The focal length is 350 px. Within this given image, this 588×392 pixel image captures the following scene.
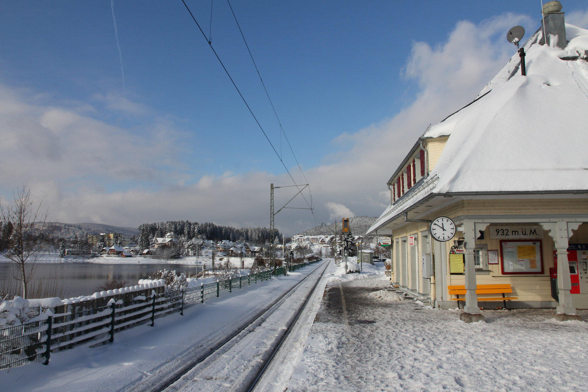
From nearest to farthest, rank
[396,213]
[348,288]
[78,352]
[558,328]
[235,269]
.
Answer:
[78,352]
[558,328]
[396,213]
[348,288]
[235,269]

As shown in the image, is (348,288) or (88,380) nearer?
(88,380)

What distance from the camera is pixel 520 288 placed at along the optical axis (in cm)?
1264

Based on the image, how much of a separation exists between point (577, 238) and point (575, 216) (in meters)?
2.82

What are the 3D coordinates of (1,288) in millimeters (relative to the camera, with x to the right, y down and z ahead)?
(-13629, 4312, 16392)

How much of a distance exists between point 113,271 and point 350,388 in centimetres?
7722

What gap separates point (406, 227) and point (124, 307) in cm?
1462

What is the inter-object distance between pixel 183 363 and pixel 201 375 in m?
0.90

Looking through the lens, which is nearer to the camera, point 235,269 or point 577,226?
point 577,226

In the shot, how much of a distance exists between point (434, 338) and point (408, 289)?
9479 millimetres

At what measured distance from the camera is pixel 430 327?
1018 cm

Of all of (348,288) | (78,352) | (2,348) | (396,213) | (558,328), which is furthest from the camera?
(348,288)

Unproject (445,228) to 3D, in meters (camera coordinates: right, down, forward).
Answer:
(4.76, 1.02, 11.19)

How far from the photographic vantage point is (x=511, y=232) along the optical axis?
504 inches

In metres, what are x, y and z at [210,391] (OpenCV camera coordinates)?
(-1.36, 3.17, 5.78)

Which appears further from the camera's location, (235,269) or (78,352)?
(235,269)

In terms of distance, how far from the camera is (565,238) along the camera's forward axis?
10.5 meters

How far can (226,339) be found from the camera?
9377 millimetres

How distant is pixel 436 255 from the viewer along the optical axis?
13250 mm

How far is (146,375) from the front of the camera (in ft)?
21.2

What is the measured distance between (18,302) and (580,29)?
24.3 meters

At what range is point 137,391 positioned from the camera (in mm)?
5741

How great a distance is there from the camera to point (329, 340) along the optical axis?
9074mm
